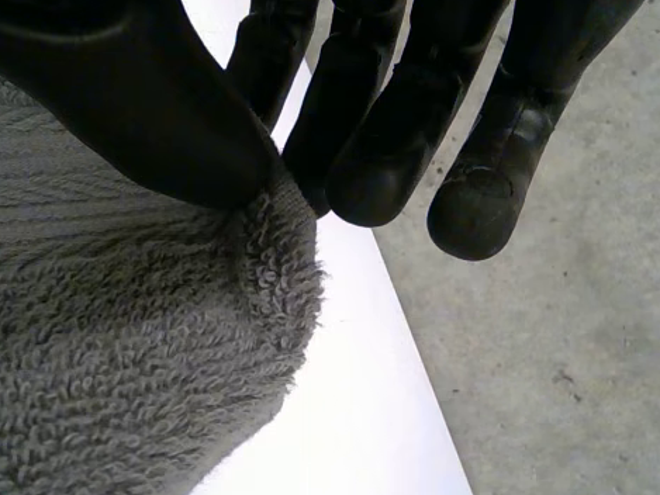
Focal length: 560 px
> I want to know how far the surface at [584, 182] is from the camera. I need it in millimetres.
~453 millimeters.
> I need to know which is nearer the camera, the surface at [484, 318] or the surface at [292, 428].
The surface at [292, 428].
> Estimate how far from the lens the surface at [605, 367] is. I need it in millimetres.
~447 millimeters.
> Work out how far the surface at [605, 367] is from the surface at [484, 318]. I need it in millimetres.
~99 millimeters.
